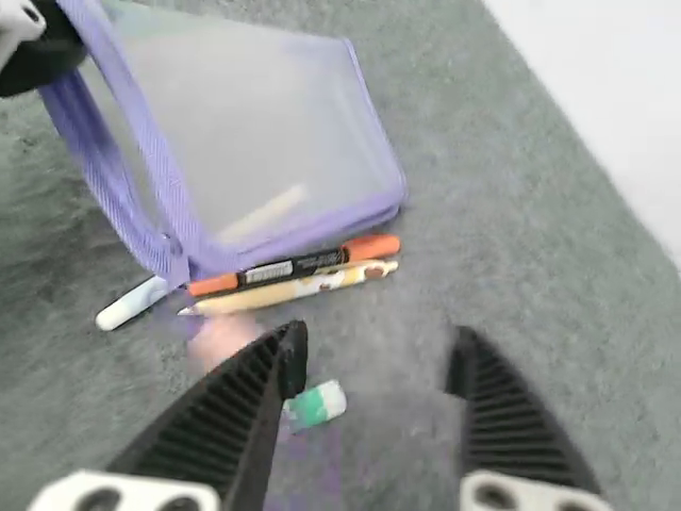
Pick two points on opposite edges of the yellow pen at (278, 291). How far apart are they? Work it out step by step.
True size ≈ 13.9 cm
Opposite edges: (185, 315), (395, 262)
Size in the image = √((395 − 185)² + (315 − 262)²) = 217 px
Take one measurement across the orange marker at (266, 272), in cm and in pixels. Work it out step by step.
True size ≈ 14.2 cm
Opposite edges: (189, 291), (399, 240)
Size in the image = √((399 − 189)² + (291 − 240)²) = 216 px
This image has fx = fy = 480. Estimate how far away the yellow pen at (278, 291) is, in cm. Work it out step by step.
Depth = focal length × true size ÷ size in the image = 480 × 13.9 ÷ 217 = 30.7 cm
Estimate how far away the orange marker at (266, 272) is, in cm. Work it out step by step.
Depth = focal length × true size ÷ size in the image = 480 × 14.2 ÷ 216 = 31.6 cm
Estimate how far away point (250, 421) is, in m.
0.09
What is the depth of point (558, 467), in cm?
7.9
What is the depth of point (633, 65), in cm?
40.4
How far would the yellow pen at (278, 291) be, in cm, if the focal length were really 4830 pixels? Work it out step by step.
Depth = focal length × true size ÷ size in the image = 4830 × 13.9 ÷ 217 = 309.4 cm
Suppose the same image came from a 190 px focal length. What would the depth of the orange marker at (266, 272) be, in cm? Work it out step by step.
Depth = focal length × true size ÷ size in the image = 190 × 14.2 ÷ 216 = 12.5 cm
